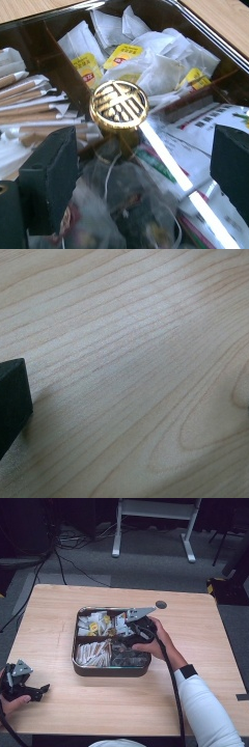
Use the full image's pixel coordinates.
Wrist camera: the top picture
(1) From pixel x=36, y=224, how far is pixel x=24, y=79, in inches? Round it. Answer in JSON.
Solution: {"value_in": 6}
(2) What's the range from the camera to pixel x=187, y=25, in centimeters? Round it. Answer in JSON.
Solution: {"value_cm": 21}
